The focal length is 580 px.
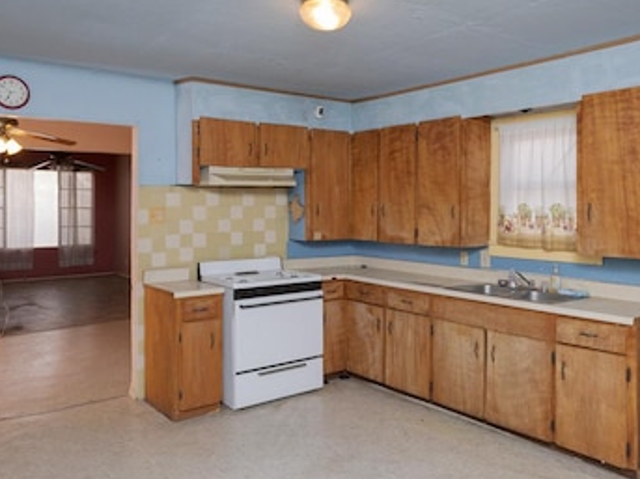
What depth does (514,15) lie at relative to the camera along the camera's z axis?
284 cm

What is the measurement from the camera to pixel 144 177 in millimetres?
4529

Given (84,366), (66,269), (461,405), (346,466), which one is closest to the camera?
(346,466)

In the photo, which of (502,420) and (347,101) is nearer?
(502,420)

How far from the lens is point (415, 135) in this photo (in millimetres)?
4591

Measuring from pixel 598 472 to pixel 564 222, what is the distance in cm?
158

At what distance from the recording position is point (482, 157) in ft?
14.1

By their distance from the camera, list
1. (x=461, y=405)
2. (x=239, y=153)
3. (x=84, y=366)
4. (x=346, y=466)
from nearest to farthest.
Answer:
(x=346, y=466) → (x=461, y=405) → (x=239, y=153) → (x=84, y=366)

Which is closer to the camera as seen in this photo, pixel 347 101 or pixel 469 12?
pixel 469 12

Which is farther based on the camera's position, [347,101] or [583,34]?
[347,101]

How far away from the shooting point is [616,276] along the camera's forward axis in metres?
3.51

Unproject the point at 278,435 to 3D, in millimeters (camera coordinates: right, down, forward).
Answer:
(-248, 1239, 3780)

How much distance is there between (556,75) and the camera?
3.64 meters

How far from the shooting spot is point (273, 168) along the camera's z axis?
4.86 meters

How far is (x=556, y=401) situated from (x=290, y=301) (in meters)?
2.01

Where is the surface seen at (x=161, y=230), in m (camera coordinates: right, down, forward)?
(-1.22, -0.08, 4.62)

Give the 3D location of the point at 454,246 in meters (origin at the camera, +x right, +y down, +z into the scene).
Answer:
(1.04, 0.05, 4.38)

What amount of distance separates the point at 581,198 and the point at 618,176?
11.0 inches

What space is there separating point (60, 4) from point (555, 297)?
3316mm

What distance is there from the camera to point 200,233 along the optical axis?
190 inches

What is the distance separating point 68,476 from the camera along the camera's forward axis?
3310 millimetres

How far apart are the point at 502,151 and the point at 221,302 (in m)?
2.38

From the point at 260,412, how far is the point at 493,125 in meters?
2.73
